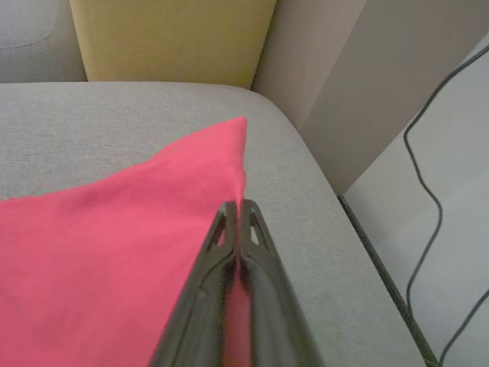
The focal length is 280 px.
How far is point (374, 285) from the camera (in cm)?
26.9
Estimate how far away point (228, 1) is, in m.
0.43
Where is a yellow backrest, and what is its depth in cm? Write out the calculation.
Pixel: (176, 13)
Opposite edges: (74, 23), (271, 23)
Size in the image = 271 - 74 = 197 px
Actual size: about 31.0 cm
Distance from the camera = focal length * actual size / size in the image = 280 * 31.0 / 197 = 44.1 cm
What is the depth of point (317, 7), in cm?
39.4
